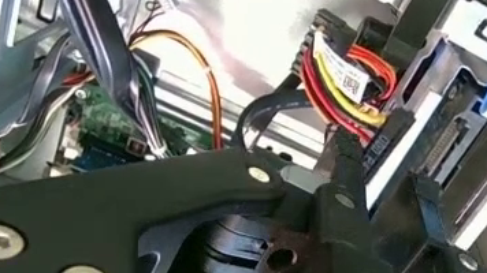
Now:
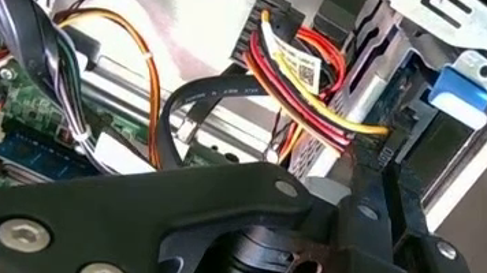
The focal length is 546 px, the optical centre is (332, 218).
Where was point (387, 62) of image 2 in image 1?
[440, 76]
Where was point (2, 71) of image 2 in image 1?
[77, 92]
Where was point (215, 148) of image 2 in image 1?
[270, 148]
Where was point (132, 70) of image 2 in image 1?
[191, 82]
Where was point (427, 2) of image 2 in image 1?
[480, 33]
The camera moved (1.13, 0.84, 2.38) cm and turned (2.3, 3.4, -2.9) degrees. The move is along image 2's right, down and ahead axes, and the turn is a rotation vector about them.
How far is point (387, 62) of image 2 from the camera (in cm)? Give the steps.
In image 1: (440, 76)
Lens distortion: small
With the camera's turn undone = (440, 76) rotated by (-2.3, -3.4, 2.9) degrees = (412, 105)
Disparity in y = 105 − 62 = 43 px
Pixels from centre = 105 − 218 = -113 px
Depth = (focal length × move down − pixels from centre × move ahead) / disparity = (546 × 0.84 − (-113) × 2.38) / 43 = (458.64 − (-268.94)) / 43 = 727.58 / 43 = 16.9 cm
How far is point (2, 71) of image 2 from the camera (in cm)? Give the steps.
In image 1: (77, 92)
Lens distortion: too large to triangulate
Depth ≈ 28.3 cm
